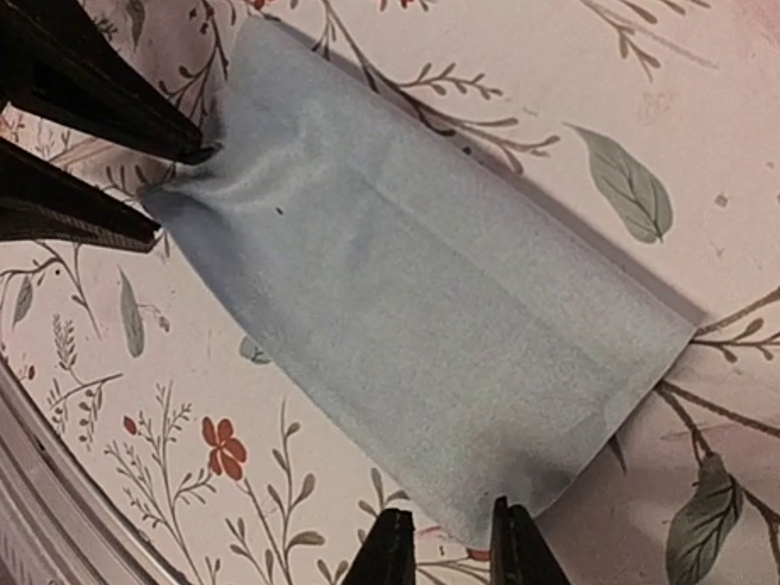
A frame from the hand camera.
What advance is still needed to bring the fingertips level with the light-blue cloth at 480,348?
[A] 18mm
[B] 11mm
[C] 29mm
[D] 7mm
[C] 29mm
